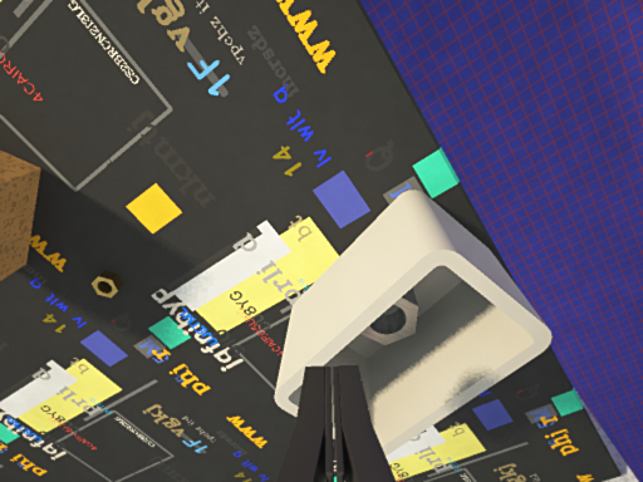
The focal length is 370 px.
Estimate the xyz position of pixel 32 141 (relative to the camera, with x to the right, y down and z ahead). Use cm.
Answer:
(-17.6, -6.1, 22.6)

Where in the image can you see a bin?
(447, 326)

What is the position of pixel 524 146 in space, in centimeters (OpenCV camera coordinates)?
(44.2, -20.6, 81.0)

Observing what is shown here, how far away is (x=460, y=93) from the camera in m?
0.769

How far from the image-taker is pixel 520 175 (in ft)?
2.751

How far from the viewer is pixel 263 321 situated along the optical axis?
28.0 centimetres

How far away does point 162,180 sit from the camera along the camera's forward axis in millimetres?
233

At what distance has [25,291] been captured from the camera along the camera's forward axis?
0.916ft

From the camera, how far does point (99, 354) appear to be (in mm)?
305

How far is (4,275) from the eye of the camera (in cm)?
24.8

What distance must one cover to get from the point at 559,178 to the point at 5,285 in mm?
969

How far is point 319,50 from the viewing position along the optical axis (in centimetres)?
19.6

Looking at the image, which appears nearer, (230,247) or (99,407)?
(230,247)

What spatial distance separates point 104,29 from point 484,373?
268mm

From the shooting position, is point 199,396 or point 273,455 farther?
point 273,455

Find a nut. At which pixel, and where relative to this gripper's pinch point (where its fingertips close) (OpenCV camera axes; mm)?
[396, 321], offset (48, 1, 119)

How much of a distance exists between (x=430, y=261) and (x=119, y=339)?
10.12 inches

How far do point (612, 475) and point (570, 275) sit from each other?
722mm

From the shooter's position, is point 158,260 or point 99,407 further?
point 99,407
